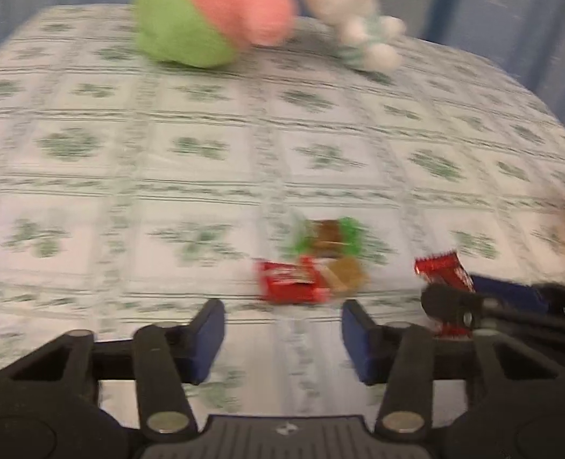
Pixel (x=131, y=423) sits 0.15 m from the camera.
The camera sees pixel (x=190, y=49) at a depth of 0.33 m.
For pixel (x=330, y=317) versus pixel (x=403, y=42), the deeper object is pixel (x=403, y=42).
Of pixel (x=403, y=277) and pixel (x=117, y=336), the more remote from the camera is pixel (x=403, y=277).
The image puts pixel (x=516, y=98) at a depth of 0.52 m.
